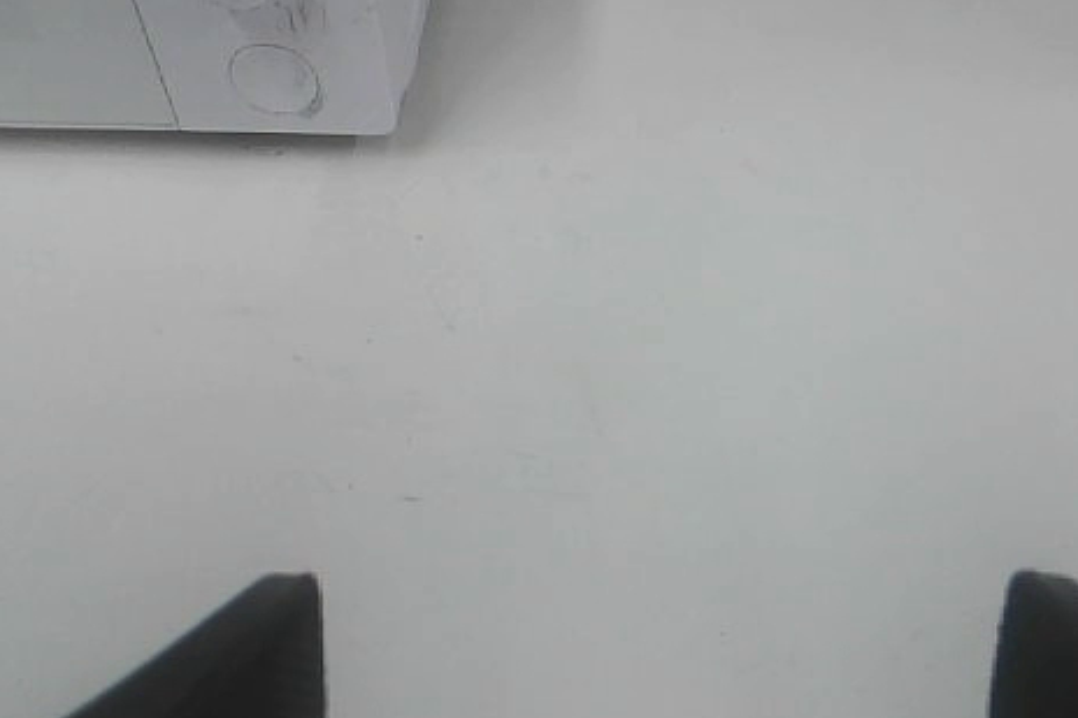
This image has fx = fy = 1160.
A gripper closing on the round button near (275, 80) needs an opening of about 3.6 centimeters.
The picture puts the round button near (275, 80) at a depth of 48.8 centimeters.
